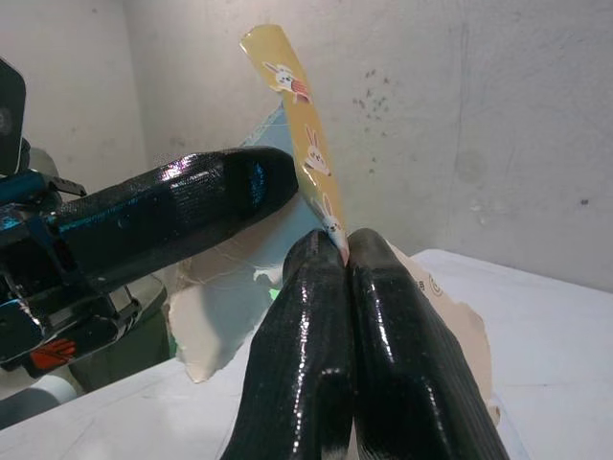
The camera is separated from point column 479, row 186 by 637mm.
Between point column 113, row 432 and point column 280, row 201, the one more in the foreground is point column 280, row 201.
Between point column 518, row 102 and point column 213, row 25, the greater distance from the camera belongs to point column 213, row 25.
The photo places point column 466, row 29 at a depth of 598mm.
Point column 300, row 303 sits 64mm from the camera.
